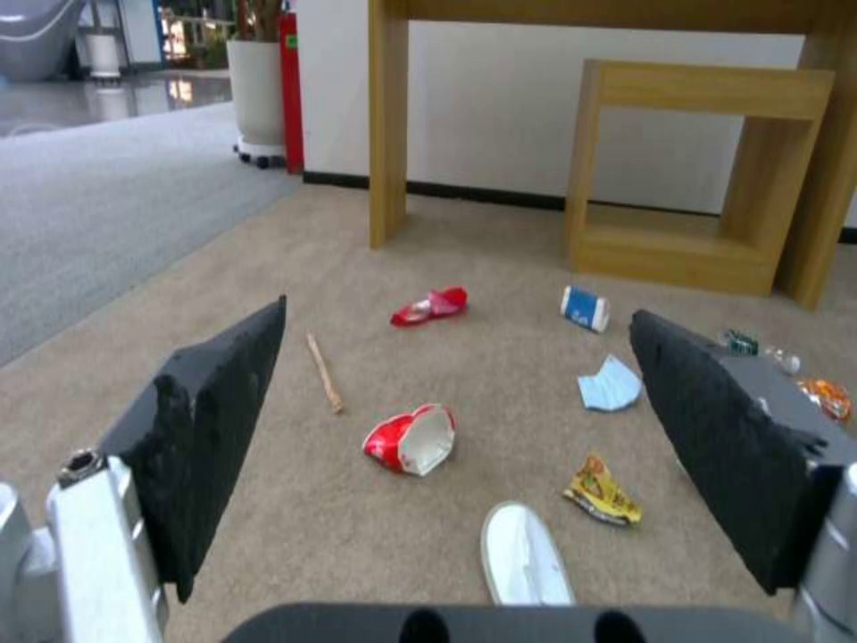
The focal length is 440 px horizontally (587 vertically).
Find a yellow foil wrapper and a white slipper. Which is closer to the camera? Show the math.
Yellow foil wrapper: pixel (594, 488), depth ≈ 69.1 cm
White slipper: pixel (522, 563), depth ≈ 57.3 cm
Depths: 57.3 < 69.1
Closer to the camera: white slipper
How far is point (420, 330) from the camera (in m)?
1.096
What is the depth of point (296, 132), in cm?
221.4
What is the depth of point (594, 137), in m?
1.303
